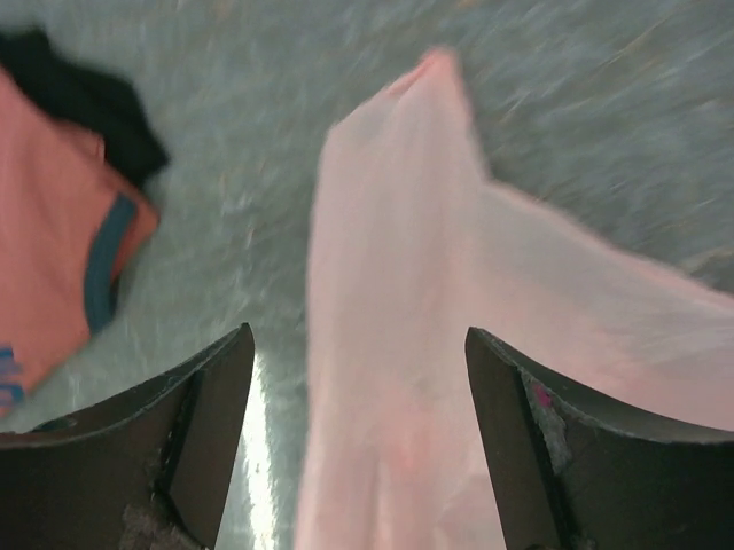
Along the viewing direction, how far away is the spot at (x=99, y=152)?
30 centimeters
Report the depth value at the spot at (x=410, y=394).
29 centimeters
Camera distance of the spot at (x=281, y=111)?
34 centimeters
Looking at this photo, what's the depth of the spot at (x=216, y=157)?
34 centimeters
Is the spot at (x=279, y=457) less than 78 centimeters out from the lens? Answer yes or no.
Yes
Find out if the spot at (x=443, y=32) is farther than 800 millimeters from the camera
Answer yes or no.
No
